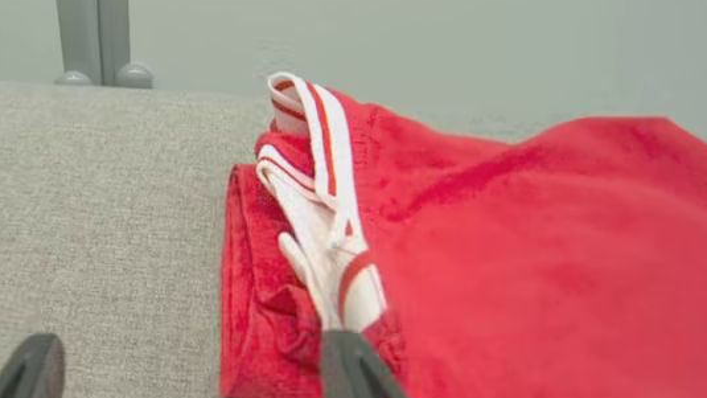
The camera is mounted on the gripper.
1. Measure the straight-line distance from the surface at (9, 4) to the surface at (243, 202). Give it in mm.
Just about 488 millimetres.
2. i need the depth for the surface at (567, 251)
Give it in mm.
Depth: 199 millimetres.
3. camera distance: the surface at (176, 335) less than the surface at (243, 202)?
Yes.
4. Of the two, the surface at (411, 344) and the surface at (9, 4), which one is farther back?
That's the surface at (9, 4).
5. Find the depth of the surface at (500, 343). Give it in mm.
About 157 millimetres.
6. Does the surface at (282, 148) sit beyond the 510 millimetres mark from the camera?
No.
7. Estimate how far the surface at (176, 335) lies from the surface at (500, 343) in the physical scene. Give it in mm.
Roughly 83 millimetres.
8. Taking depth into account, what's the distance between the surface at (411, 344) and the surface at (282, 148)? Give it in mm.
Around 98 millimetres, point to point.
